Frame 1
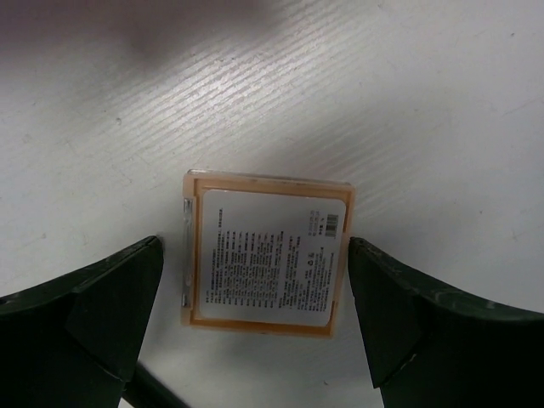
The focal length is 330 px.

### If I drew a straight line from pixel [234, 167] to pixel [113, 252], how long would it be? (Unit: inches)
3 inches

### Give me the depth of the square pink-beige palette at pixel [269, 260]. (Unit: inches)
6 inches

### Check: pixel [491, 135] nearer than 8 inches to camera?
Yes

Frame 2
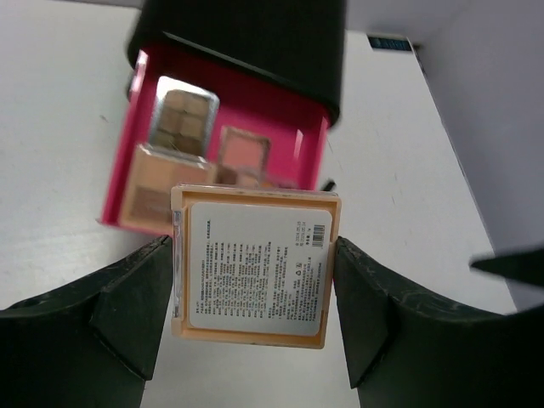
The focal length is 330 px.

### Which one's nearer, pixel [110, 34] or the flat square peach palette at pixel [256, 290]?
The flat square peach palette at pixel [256, 290]

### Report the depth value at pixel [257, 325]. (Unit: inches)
6 inches

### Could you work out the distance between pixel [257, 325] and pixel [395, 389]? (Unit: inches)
3 inches

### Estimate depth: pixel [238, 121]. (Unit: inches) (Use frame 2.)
12 inches

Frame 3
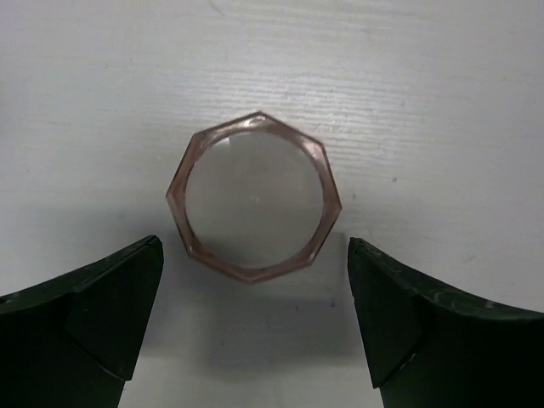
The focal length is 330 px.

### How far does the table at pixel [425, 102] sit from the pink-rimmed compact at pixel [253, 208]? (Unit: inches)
4 inches

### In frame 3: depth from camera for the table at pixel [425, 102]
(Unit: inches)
6 inches

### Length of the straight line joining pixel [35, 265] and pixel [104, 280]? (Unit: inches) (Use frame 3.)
4 inches

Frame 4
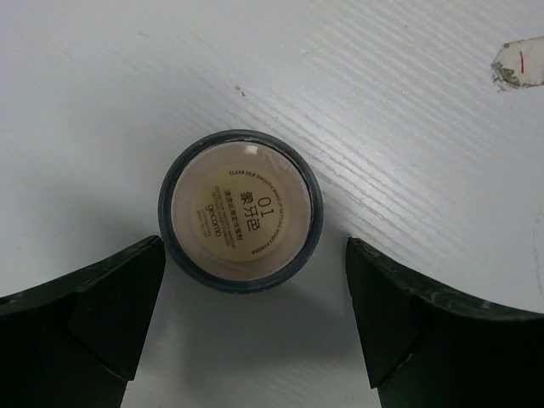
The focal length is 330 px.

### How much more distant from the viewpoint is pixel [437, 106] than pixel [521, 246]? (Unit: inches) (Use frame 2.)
4 inches

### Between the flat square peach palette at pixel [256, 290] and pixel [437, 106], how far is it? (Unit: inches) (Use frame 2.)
28 inches

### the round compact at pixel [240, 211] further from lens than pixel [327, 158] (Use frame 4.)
No

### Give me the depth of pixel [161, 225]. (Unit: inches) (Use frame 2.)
11 inches

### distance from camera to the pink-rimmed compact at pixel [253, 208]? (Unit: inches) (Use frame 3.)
6 inches

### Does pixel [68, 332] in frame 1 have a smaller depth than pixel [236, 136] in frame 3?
Yes

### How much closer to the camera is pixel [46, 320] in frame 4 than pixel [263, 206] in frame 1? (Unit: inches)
3 inches

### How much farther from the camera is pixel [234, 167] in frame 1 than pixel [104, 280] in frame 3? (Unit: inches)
2 inches

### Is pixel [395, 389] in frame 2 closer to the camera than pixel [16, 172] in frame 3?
Yes

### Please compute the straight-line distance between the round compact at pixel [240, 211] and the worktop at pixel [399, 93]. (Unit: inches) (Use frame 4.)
3 inches

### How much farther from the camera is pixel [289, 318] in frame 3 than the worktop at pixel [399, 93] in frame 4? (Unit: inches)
1 inch

